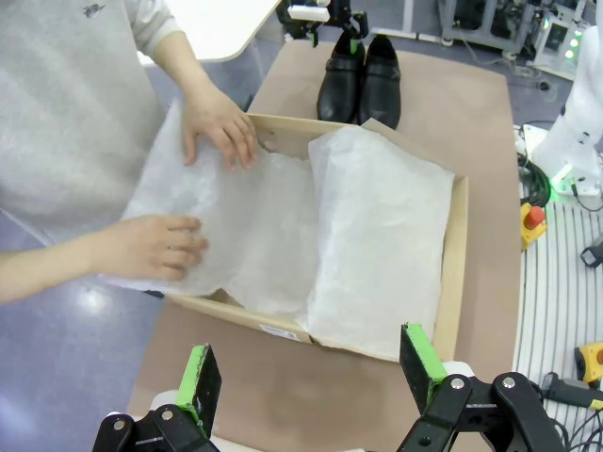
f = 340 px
> Tell me the distance between the camera and point (587, 265).
a. 15.9 in
b. 35.0 in
c. 23.6 in
c
> Could you estimate how far point (334, 280) is from the camera?
a. 16.7 in
b. 35.5 in
a
> Compute the norm of the vector from point (334, 280) to point (587, 265).
a. 12.8 in
b. 25.6 in
b
> What's the depth to point (122, 41)?
a. 95.3 in
b. 53.1 in
c. 16.5 in
d. 29.5 in
c
> Report the depth value at point (166, 256).
a. 9.5 in
b. 15.4 in
c. 3.6 in
d. 5.8 in
b
> Camera-to-point (263, 193) range?
a. 16.6 in
b. 24.8 in
b
> How far away from the viewer does point (47, 294) sit?
a. 66.0 in
b. 312.3 in
c. 30.3 in
d. 143.6 in
a
